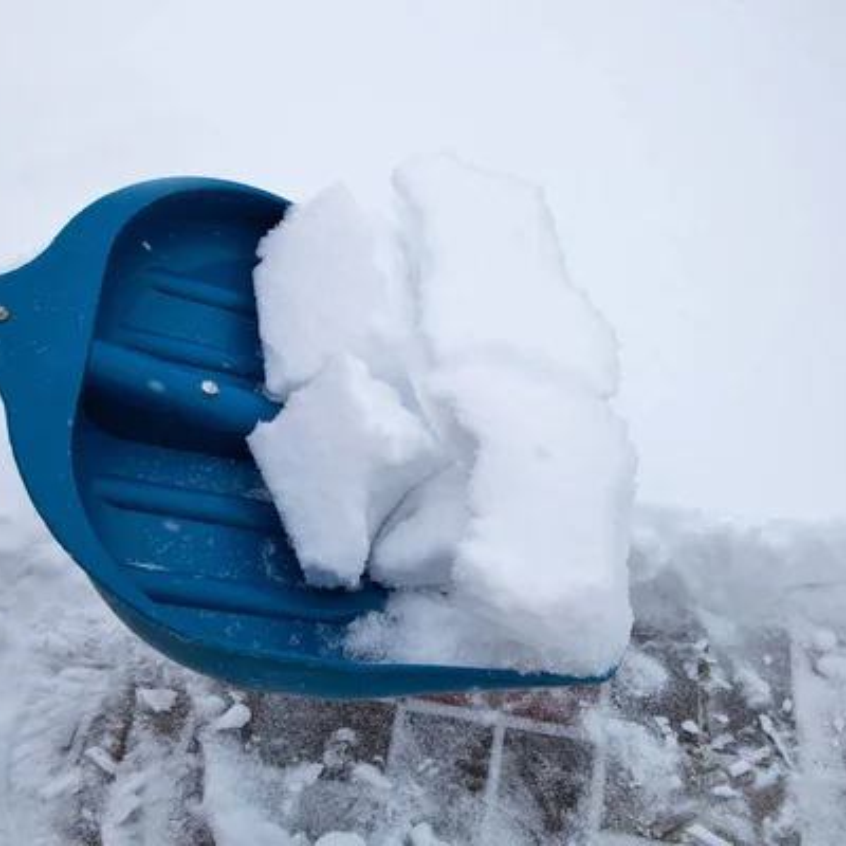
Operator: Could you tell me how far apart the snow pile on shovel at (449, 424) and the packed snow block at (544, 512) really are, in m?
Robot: approx 0.110 m
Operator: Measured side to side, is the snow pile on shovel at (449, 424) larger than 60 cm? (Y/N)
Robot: N.
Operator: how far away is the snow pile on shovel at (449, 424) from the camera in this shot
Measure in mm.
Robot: I'd say 1074 mm.
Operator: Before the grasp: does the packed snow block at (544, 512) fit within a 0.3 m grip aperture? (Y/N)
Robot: Y.
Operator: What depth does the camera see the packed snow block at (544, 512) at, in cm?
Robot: Estimated at 100.8 cm.
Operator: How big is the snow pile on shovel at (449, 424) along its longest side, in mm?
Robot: Roughly 371 mm at its longest.
